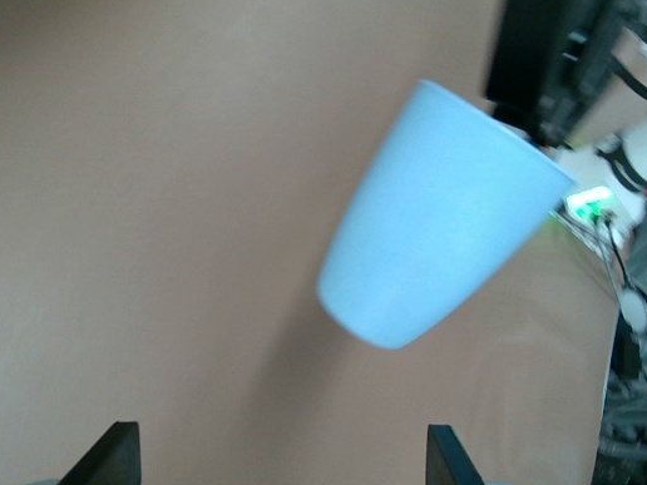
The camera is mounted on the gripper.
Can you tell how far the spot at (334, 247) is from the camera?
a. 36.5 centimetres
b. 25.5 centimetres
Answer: a. 36.5 centimetres
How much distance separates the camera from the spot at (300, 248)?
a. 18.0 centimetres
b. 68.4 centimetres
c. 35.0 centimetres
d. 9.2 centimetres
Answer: b. 68.4 centimetres
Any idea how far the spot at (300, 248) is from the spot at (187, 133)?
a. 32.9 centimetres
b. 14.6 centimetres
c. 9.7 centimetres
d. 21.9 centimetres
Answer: d. 21.9 centimetres
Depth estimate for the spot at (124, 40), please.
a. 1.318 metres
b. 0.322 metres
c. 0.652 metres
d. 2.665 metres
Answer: c. 0.652 metres
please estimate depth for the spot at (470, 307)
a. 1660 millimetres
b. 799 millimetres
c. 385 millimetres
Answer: b. 799 millimetres
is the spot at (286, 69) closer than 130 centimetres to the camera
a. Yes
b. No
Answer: a. Yes
